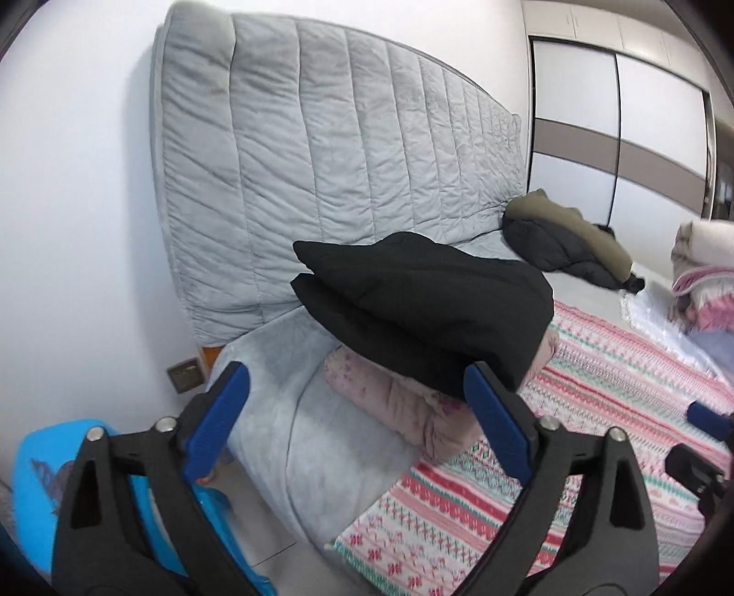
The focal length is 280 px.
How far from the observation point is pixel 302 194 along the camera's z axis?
1.478 feet

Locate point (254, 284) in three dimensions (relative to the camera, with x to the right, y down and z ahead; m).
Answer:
(-0.164, -0.011, 0.438)

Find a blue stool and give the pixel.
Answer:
(36, 495)

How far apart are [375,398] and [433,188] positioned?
1.892 ft

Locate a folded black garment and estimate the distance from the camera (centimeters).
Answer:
(426, 312), 23.8 centimeters

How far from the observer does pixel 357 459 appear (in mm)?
303

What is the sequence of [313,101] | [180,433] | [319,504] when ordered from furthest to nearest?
[313,101], [319,504], [180,433]

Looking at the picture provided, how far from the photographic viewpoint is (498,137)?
96.0cm

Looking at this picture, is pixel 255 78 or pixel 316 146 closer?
pixel 255 78

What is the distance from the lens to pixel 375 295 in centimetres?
26.9

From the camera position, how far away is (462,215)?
0.842 m

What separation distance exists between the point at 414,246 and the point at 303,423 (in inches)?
11.73

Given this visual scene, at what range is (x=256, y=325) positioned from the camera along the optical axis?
46.9cm

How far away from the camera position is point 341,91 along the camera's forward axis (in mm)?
436

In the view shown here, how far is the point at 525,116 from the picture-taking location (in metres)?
1.386

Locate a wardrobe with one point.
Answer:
(620, 115)

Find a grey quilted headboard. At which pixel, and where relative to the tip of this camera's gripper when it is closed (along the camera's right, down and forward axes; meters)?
(344, 151), offset (-0.022, -0.298, 0.355)

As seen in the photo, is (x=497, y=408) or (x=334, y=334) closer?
(x=497, y=408)

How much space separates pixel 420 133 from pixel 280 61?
0.407 metres

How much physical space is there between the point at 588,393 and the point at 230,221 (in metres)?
0.679

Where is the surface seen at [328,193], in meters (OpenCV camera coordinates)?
(-0.050, -0.177, 0.486)
